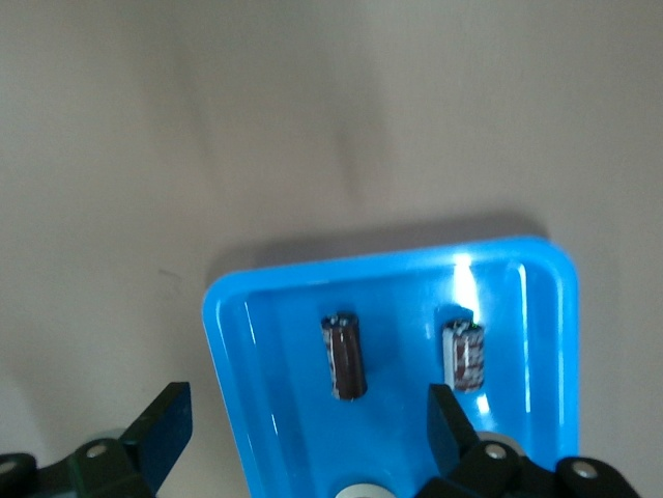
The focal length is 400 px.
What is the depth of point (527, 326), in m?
0.301
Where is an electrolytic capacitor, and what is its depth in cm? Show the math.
Position in the image: (461, 334)
Edge pixels: (462, 319), (464, 391)
Size in the image = sqrt((464 - 462)^2 + (391 - 319)^2) = 72 px
Physical size ≈ 5.2 cm
Distance = focal length * physical size / size in the image = 400 * 5.2 / 72 = 28.9 cm
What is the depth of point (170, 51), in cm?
27.9
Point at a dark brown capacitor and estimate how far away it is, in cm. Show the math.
Position in the image: (342, 326)
Edge pixels: (338, 313), (349, 400)
Size in the image = sqrt((349 - 338)^2 + (400 - 313)^2) = 88 px
Physical size ≈ 6.6 cm
Distance = focal length * physical size / size in the image = 400 * 6.6 / 88 = 30.0 cm
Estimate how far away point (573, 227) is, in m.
0.281
